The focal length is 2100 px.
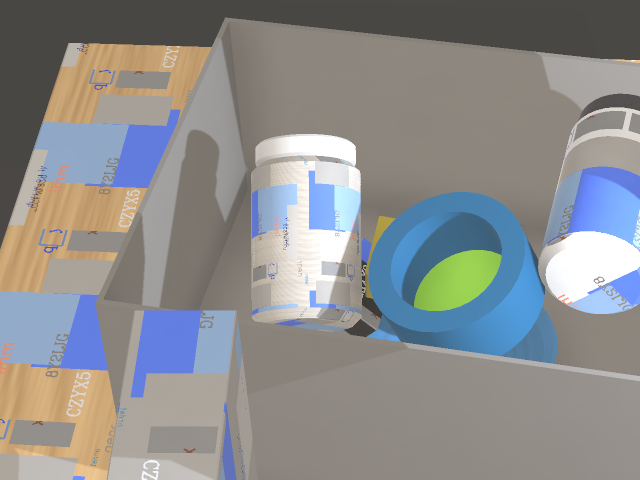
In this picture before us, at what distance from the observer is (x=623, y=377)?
1.266m

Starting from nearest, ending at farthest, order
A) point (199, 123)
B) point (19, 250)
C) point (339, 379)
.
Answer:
1. point (339, 379)
2. point (199, 123)
3. point (19, 250)

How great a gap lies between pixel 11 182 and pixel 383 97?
155.4cm

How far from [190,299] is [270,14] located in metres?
1.786

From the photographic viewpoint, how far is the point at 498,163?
1.572 metres

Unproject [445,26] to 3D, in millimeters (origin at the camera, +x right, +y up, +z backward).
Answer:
(193, 329, -3231)

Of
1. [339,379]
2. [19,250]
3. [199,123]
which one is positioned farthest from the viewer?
[19,250]

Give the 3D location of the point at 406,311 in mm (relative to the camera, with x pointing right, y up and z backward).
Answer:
(56, -46, -1355)

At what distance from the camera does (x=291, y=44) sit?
1.542 meters

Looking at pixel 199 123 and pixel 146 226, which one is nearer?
pixel 146 226

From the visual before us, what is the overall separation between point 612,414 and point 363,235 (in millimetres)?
370

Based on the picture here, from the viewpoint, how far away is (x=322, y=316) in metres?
1.396

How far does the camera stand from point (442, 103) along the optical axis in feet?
5.069

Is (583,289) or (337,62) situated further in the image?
(337,62)

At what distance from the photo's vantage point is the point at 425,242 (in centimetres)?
140.6

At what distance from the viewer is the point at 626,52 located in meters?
3.160

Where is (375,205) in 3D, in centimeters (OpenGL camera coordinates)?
(4.3, 2.7, -163.4)

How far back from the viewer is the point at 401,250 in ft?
4.565

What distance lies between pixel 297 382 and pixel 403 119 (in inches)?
11.70

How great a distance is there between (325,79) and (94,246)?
22.8cm

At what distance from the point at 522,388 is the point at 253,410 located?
187 millimetres

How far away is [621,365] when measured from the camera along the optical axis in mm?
1498

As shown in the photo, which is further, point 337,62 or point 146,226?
point 337,62
